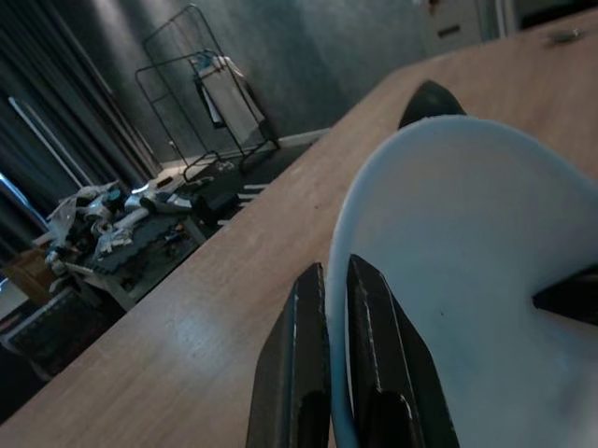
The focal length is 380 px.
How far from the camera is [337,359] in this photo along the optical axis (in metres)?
0.078

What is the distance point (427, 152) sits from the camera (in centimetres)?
12.5

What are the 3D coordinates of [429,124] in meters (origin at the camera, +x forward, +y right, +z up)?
(0.122, 0.041, 0.032)

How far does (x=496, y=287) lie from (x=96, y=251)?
62.24 inches

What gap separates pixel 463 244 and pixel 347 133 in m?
0.628

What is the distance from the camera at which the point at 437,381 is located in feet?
0.222

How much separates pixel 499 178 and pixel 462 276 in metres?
0.038

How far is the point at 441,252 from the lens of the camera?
0.138 meters

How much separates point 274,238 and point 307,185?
5.26 inches

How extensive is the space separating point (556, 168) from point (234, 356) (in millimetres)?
302

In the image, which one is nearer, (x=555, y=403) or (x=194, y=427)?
(x=555, y=403)

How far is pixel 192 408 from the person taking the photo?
32.1 centimetres

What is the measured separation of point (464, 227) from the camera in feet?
0.461

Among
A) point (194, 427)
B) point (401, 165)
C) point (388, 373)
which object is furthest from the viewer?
point (194, 427)

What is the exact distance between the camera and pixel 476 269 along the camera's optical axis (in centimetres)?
14.2

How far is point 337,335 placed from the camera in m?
0.081

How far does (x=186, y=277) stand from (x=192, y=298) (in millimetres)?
60

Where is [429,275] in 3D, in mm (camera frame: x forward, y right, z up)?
(135, 45, -18)

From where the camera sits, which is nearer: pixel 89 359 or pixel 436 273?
pixel 436 273

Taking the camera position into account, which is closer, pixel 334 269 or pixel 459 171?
pixel 334 269

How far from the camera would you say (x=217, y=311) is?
0.427 m

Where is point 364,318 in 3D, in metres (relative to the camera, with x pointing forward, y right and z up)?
(0.076, 0.012, -0.019)

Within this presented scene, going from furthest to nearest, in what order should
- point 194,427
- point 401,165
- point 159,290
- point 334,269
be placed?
point 159,290 → point 194,427 → point 401,165 → point 334,269
